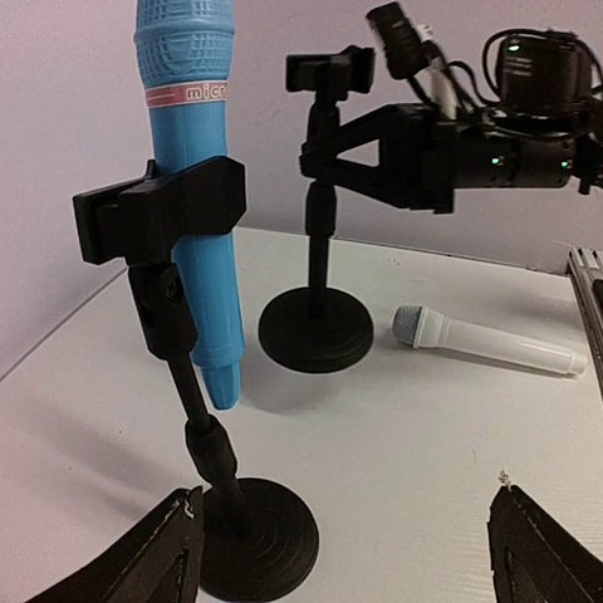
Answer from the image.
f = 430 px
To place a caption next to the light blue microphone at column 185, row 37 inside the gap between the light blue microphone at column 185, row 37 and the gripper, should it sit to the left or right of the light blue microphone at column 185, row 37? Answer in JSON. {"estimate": "right"}
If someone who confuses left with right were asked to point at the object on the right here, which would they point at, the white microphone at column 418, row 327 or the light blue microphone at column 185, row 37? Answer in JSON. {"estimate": "the light blue microphone"}
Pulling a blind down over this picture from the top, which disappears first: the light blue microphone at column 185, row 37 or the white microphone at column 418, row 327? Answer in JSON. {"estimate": "the light blue microphone"}
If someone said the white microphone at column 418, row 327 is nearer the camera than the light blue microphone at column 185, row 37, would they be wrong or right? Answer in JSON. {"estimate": "wrong"}
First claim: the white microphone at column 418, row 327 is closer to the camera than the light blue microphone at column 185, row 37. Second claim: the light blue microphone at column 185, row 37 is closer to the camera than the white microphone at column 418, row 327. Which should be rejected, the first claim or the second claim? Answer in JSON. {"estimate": "the first claim"}
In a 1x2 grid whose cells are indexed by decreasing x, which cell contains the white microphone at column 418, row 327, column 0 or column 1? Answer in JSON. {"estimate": "column 0"}
